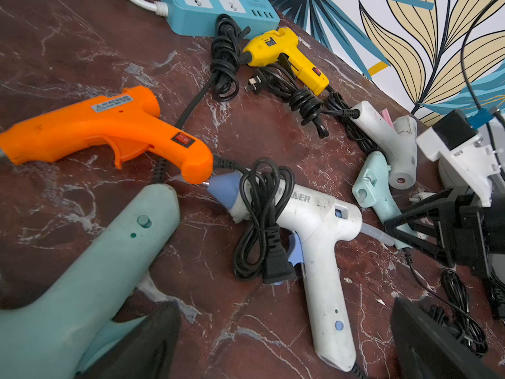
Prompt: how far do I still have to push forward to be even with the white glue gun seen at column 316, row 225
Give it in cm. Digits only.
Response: 11.0

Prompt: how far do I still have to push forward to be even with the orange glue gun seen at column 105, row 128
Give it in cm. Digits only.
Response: 10.4

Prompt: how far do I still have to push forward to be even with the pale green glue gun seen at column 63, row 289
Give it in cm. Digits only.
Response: 2.2

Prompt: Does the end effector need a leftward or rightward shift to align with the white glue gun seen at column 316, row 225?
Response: right

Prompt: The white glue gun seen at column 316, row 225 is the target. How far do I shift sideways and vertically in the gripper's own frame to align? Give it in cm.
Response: right by 2.9 / down by 4.2

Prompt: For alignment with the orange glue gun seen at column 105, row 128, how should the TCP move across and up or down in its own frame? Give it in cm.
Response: left by 13.4 / up by 4.6

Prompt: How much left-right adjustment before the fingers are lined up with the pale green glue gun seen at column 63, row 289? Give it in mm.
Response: left by 122

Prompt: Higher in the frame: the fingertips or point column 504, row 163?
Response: point column 504, row 163

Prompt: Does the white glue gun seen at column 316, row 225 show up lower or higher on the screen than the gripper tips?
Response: higher

